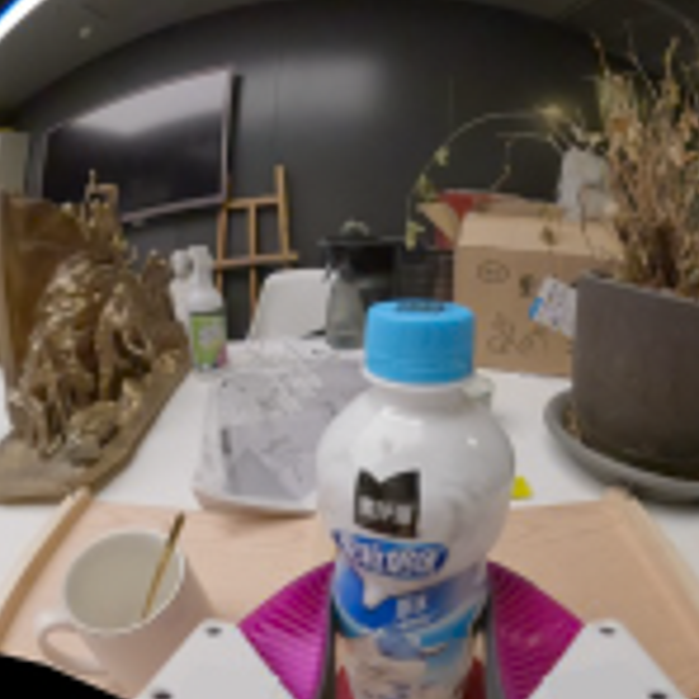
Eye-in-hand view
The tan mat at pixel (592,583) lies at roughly 22.6 centimeters from the camera.
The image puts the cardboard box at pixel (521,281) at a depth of 64.1 centimeters.
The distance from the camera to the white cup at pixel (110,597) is 19.3 centimeters.
